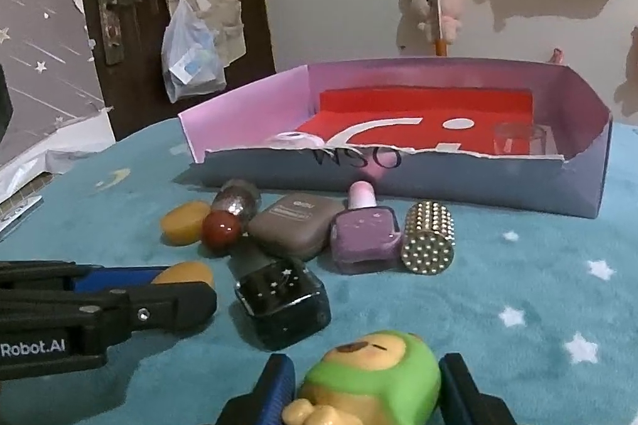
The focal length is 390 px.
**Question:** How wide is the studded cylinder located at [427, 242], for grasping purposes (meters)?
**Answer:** Around 0.024 m, I'd say.

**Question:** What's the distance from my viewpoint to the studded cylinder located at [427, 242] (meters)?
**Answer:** 0.178 m, roughly.

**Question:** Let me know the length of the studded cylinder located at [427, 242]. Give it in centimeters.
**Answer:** I'd say 3.8 cm.

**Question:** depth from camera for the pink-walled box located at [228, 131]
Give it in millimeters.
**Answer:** The pink-walled box located at [228, 131] sits about 335 mm away.

